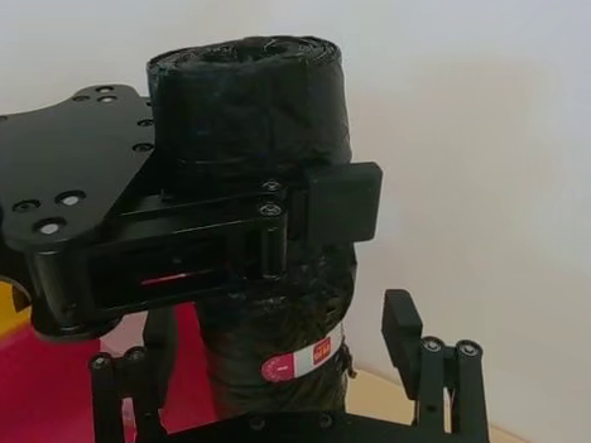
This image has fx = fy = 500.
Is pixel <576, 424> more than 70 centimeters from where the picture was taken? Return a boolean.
false

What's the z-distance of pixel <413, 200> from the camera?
31.4 centimeters

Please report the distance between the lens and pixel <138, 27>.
36.8 centimeters

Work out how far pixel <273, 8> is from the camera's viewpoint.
30.8 centimeters

